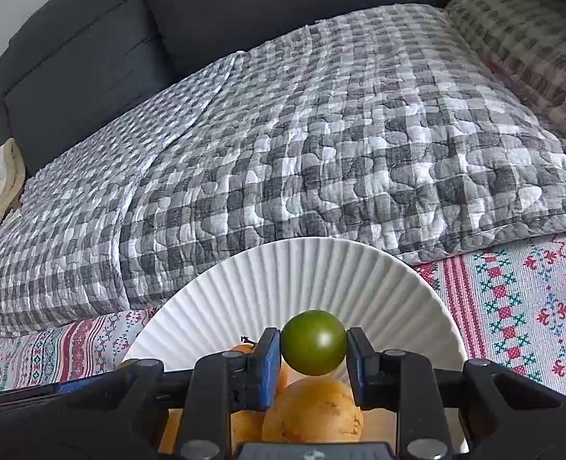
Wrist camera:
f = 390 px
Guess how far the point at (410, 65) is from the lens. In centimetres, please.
32.8 centimetres
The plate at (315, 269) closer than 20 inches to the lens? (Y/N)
Y
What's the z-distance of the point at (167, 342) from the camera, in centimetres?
24.0 centimetres
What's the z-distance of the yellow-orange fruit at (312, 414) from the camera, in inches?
5.7 inches
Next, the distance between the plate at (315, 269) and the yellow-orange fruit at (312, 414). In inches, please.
3.6 inches
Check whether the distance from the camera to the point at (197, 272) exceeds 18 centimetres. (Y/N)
Y
